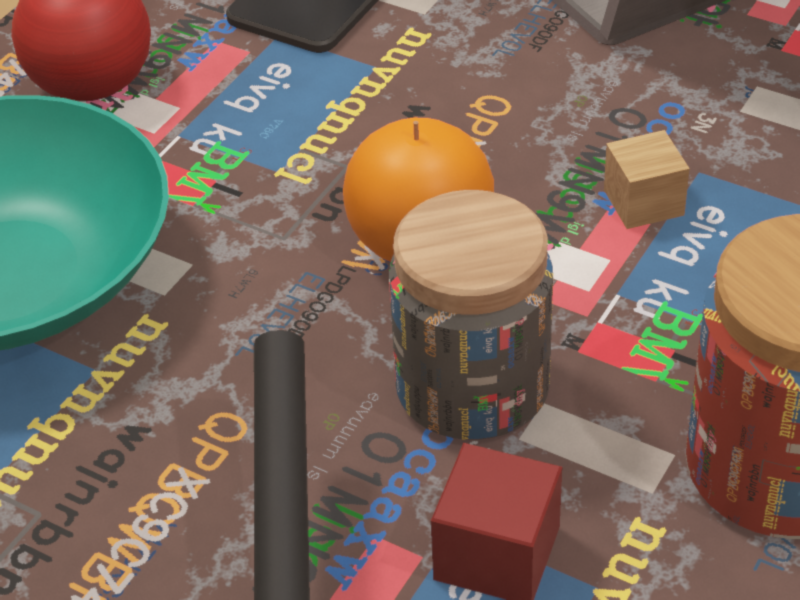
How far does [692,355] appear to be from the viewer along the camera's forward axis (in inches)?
31.86

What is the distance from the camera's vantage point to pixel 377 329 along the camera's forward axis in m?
0.83

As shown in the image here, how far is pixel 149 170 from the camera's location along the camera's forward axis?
2.828 ft

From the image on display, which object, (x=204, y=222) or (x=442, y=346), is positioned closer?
(x=442, y=346)

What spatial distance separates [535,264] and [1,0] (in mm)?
1587

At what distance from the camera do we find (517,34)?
0.99m

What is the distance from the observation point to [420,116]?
0.94 m

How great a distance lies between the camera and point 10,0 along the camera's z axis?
215.6 centimetres

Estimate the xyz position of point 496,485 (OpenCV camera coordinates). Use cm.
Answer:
(4.0, 7.7, 70.4)

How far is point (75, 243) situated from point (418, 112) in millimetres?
205

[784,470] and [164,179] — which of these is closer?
[784,470]

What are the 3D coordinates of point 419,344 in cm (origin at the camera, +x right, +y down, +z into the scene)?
(0.8, 1.9, 73.8)

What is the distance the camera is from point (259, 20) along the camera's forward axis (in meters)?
1.00

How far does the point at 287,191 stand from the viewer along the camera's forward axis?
90.3cm

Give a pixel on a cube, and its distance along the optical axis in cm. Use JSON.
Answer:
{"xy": [496, 523], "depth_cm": 69.0}

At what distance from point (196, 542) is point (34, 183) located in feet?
0.82

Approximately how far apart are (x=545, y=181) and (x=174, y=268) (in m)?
0.20

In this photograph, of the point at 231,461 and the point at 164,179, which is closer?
the point at 231,461
